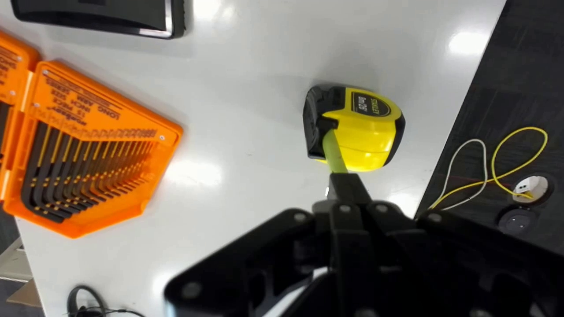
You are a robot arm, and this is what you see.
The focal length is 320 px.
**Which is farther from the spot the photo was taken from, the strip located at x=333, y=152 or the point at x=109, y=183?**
the point at x=109, y=183

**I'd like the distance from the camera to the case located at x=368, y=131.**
24.7 cm

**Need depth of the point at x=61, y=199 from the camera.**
34.6 cm

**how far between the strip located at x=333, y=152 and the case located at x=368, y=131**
4.3 cm

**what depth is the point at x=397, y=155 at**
33.4 cm

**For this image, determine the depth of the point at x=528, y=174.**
154.3 cm

